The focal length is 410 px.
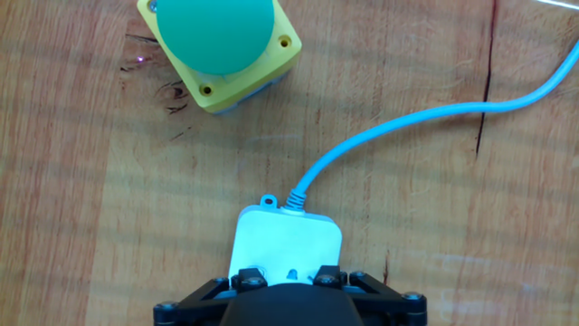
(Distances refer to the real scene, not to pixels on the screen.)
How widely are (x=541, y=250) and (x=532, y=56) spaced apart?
0.504ft

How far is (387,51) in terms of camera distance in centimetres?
30.9

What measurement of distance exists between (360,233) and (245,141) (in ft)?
0.367

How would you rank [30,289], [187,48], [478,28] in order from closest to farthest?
[187,48] → [30,289] → [478,28]

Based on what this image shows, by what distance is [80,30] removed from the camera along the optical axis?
287 mm

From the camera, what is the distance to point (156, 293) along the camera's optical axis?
0.986 ft

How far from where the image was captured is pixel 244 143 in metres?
0.301

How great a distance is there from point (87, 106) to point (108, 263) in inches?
4.44

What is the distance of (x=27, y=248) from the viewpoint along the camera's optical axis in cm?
29.0

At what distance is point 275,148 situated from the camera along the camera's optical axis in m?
0.304

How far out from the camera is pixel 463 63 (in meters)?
0.315

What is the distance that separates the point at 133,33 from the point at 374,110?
0.183 meters

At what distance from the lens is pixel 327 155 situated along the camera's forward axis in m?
0.291

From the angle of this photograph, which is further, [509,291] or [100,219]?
[509,291]

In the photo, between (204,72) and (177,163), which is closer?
(204,72)

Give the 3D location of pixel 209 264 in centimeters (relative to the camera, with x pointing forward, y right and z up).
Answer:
(30.3, -6.2, -7.1)

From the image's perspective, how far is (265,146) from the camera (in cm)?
30.3

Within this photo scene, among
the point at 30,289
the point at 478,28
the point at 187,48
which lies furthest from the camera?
the point at 478,28

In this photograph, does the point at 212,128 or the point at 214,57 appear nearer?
the point at 214,57

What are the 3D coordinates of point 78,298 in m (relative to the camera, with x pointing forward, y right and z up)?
(0.295, -0.155, -0.093)

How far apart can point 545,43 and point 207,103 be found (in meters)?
0.269

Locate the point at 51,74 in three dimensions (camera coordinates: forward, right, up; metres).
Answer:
(0.286, -0.169, 0.066)

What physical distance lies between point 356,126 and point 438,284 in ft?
0.460
